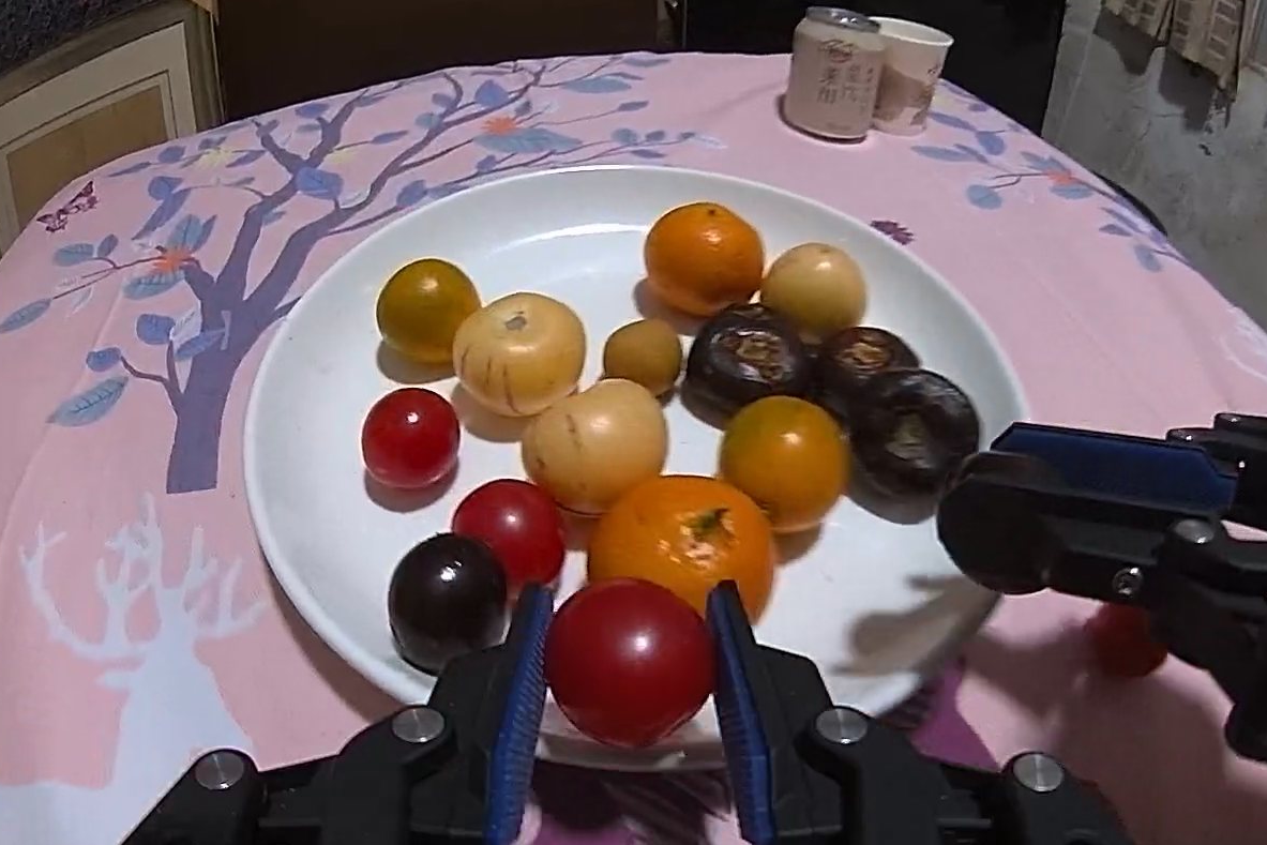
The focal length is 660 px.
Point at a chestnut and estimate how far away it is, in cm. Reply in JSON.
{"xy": [745, 356], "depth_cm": 21.3}
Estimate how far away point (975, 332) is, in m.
0.22
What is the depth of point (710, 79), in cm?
47.8
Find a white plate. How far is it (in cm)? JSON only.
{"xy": [877, 602], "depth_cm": 17.5}
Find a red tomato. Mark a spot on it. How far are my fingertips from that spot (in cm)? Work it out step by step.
Where the fingertips would meet: at (625, 612), depth: about 13.1 cm
Red tomato: at (627, 650), depth: about 10.6 cm
Forward = object depth - fingertip depth = 10.6 - 13.1 = -2.5 cm
Right of the fingertips: about 0.0 cm
Down from the fingertips: about 0.0 cm
Distance = sqrt(forward^2 + right^2 + down^2) = sqrt((-2.5)^2 + 0.0^2 + 0.0^2) = 2.5 cm
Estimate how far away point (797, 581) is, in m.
0.18
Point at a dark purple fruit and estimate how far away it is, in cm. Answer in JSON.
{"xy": [449, 583], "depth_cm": 13.7}
